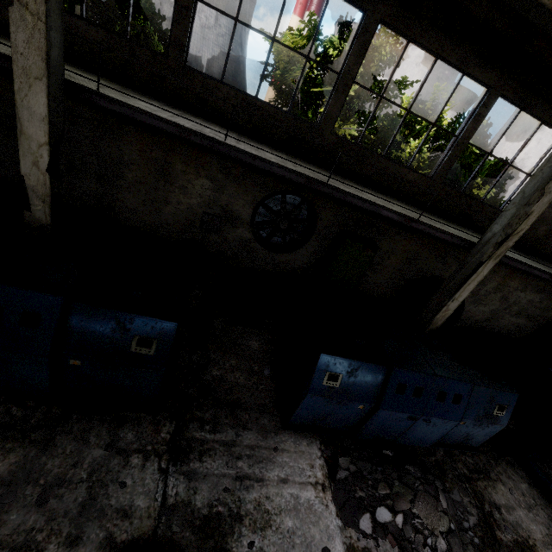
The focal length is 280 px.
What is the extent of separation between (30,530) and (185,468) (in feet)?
5.83

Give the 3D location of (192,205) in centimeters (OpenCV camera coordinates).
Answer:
(-258, -218, 855)

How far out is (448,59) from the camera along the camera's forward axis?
7148mm

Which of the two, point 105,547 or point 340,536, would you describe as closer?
point 105,547

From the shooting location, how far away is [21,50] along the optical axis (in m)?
4.09

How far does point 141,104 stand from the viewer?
537cm

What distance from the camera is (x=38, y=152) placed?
15.8ft

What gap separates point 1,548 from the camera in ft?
9.85

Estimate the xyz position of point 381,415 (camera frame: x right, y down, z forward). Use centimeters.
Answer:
(207, 273, 541)

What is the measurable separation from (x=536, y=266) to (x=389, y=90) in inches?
336

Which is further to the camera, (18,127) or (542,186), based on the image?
(542,186)

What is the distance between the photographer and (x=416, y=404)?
5492mm

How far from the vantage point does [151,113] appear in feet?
16.7

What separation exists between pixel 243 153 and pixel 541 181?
6.63 m

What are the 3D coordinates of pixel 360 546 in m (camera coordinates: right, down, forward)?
(1.31, 4.17, 4.25)

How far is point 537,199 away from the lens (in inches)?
246

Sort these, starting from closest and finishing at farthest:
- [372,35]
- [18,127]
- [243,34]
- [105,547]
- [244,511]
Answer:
1. [105,547]
2. [244,511]
3. [18,127]
4. [372,35]
5. [243,34]

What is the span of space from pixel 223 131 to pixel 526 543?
10694mm

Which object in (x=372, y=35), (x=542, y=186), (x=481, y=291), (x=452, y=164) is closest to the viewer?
(x=542, y=186)

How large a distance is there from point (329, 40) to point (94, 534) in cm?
1820

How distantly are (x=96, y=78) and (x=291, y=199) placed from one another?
891 centimetres

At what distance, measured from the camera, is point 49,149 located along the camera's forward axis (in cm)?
480

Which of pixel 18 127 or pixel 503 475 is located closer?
pixel 18 127
